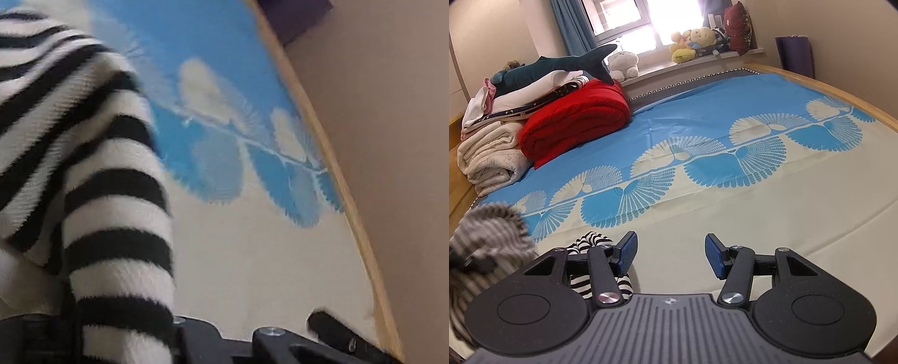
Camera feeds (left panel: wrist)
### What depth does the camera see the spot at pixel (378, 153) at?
1420 mm

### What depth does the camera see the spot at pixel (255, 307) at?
602 mm

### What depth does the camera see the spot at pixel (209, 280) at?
545 mm

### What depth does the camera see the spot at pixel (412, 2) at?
1393 mm

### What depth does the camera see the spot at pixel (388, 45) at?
1436 mm

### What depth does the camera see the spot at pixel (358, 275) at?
986 mm

